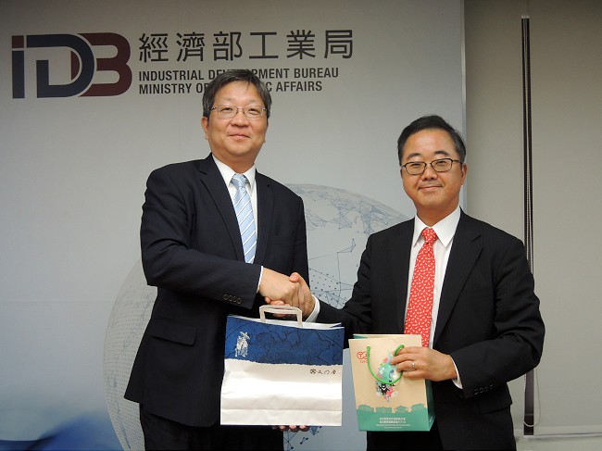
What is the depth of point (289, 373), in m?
2.079
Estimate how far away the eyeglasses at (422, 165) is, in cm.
225.9
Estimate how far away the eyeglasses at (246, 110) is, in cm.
232.6
